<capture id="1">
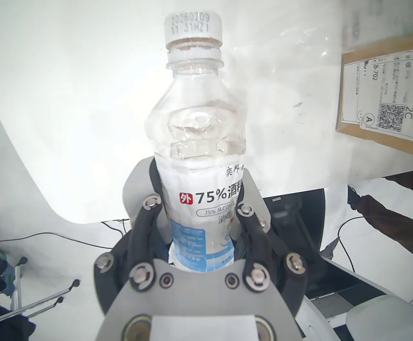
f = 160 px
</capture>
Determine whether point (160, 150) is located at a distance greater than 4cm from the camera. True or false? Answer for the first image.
true
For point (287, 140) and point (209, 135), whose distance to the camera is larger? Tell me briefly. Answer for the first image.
Point (287, 140), by depth.
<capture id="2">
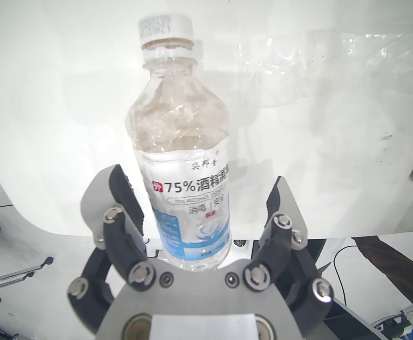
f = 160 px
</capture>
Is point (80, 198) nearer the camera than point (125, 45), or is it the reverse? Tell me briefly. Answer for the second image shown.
Point (125, 45) is closer.
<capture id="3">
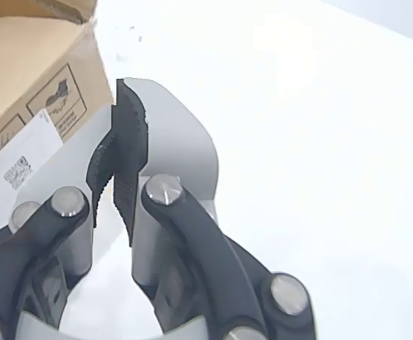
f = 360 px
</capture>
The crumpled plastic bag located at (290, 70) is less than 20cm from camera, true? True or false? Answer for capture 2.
true
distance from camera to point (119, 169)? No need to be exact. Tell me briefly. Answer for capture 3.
The camera is 11cm from point (119, 169).
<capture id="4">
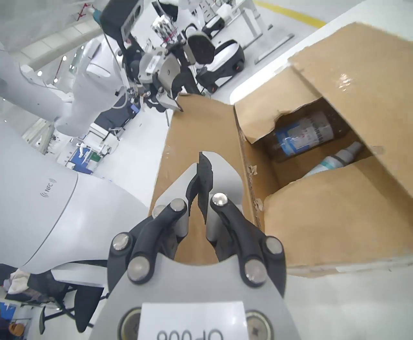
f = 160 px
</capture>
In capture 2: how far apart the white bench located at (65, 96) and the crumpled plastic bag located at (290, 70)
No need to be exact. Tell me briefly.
I'd say 19cm.
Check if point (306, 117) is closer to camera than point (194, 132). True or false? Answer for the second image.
false
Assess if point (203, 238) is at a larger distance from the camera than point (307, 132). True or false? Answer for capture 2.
false
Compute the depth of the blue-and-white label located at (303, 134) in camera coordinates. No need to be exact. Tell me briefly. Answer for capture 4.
Estimated at 29cm.
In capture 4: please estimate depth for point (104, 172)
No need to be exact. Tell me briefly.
Around 367cm.
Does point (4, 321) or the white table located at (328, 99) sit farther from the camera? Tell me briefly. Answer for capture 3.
It would be the white table located at (328, 99).
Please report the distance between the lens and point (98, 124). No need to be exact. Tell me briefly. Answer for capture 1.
21cm.
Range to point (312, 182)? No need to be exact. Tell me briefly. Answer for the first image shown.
26cm from the camera.
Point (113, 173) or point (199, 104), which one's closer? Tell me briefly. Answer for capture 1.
Pretty sure it's point (199, 104).
